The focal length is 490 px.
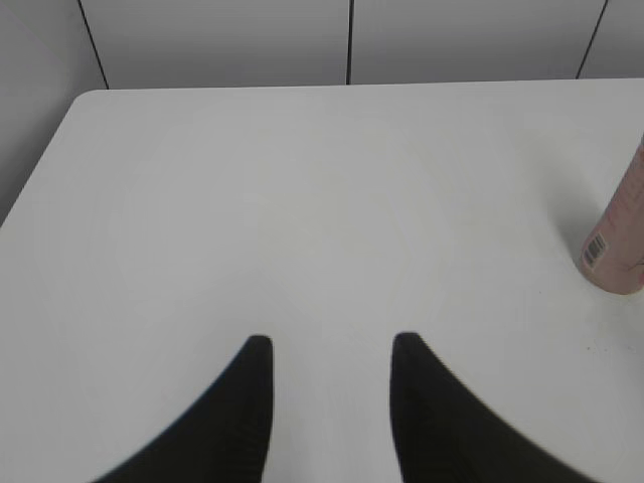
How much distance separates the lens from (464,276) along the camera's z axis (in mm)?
434

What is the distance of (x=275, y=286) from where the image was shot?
42.5 centimetres

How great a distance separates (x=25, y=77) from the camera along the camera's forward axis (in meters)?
0.576

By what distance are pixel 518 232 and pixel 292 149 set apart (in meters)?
0.257

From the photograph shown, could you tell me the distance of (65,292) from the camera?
0.421m

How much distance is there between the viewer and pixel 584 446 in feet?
1.085

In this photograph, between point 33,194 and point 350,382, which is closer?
point 350,382

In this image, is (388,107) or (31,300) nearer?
(31,300)

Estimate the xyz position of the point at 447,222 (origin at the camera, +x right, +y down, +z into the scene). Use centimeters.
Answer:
(12.1, -0.2, 48.0)

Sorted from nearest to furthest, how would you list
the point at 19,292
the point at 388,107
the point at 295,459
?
the point at 295,459, the point at 19,292, the point at 388,107

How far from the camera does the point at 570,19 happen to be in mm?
706

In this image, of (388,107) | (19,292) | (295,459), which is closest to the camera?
(295,459)

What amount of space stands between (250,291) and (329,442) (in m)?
0.142

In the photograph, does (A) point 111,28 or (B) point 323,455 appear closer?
(B) point 323,455

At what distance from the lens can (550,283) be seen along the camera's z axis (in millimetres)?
428

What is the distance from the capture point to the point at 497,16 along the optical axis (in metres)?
0.698

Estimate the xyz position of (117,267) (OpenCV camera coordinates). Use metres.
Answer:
(-0.181, 0.037, 0.441)

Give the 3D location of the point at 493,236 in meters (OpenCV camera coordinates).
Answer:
(0.161, 0.011, 0.467)

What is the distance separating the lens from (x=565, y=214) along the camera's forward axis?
48.8 cm

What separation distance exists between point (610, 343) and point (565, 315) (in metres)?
0.037

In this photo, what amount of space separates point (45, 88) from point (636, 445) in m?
0.694

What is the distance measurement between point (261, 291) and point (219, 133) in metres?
0.245

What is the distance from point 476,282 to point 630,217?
0.409 feet
